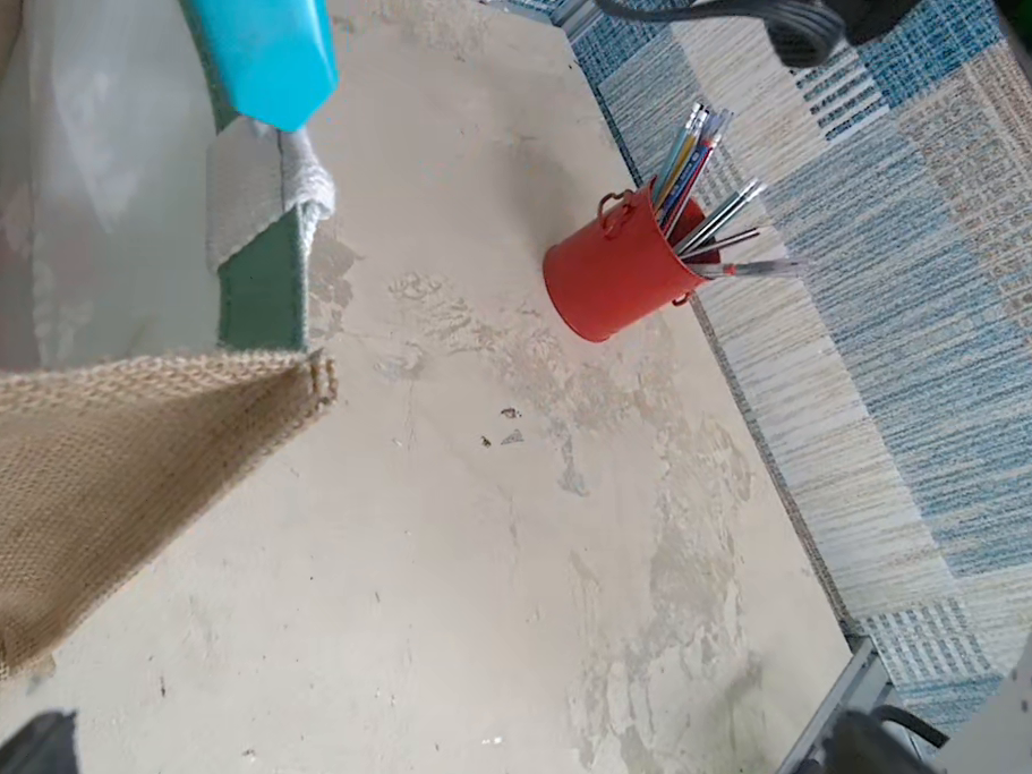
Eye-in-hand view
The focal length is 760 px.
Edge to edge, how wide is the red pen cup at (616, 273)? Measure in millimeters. ~109 millimeters
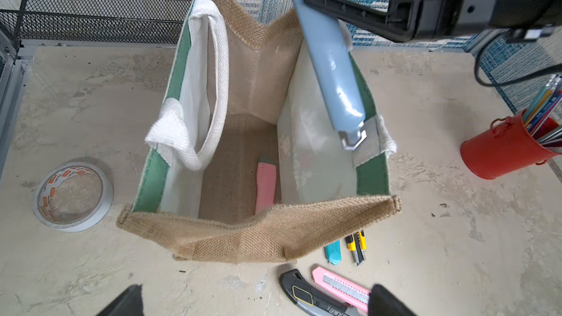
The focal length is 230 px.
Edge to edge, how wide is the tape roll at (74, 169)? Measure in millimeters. ~96 millimeters
